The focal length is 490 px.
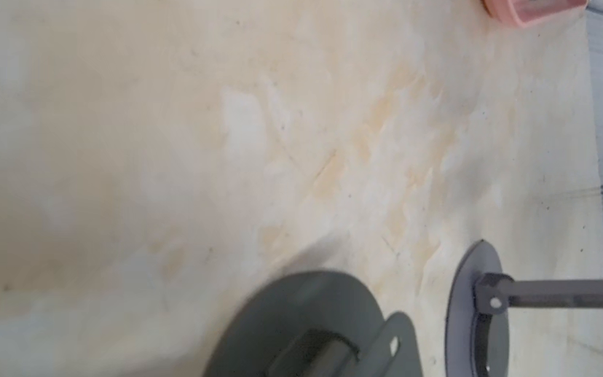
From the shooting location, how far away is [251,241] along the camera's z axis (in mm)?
109

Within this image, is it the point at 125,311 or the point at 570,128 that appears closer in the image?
the point at 125,311

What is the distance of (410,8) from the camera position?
0.18m

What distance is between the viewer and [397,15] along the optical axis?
167mm

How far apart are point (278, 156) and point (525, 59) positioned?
0.26 metres

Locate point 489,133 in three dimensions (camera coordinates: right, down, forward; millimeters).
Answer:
(96, -26, 247)

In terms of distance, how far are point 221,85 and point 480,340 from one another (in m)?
0.17

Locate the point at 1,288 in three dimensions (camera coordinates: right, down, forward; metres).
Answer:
(-0.041, 0.013, 0.069)

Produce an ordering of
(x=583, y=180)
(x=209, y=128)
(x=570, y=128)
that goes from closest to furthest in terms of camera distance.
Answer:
1. (x=209, y=128)
2. (x=570, y=128)
3. (x=583, y=180)

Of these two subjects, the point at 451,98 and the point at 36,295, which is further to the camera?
the point at 451,98

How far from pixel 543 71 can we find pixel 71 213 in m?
0.36

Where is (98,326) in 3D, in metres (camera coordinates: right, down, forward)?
(-0.033, 0.020, 0.081)

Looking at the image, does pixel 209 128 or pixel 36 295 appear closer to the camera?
pixel 36 295

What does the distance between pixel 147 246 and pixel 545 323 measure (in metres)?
0.32

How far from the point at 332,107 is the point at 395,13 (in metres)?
0.05

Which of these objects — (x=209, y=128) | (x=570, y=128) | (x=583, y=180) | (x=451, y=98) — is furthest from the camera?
(x=583, y=180)

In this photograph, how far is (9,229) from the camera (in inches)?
2.75

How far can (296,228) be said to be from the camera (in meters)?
0.12

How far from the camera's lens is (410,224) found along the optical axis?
0.566 feet

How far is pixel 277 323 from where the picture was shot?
11.4cm

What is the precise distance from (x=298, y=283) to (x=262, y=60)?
5.0 centimetres

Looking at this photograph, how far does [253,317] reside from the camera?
4.27 inches

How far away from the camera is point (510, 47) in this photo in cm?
28.5
